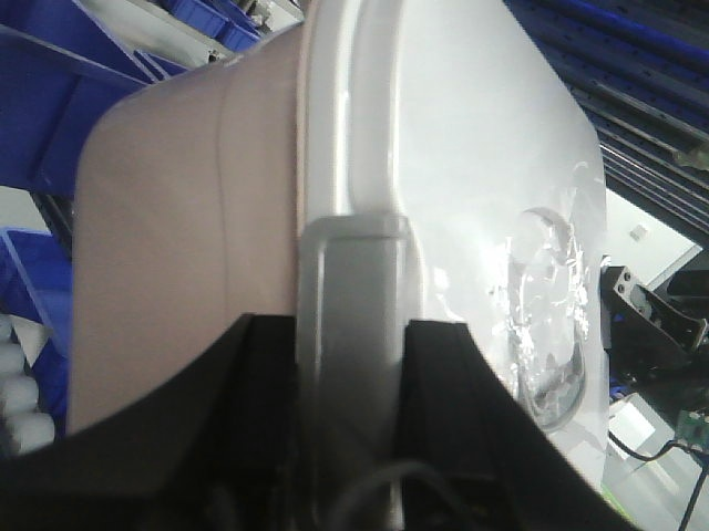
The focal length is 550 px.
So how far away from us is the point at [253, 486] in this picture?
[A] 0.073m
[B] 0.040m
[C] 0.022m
[A] 0.073m
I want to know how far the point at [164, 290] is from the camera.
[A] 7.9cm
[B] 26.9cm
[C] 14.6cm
[C] 14.6cm
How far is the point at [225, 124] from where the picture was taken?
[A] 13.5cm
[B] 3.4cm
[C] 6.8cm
[A] 13.5cm
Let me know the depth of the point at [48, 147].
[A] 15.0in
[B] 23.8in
[B] 23.8in
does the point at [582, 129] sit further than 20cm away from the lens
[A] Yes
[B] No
[A] Yes
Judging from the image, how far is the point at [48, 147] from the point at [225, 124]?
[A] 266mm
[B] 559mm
[B] 559mm
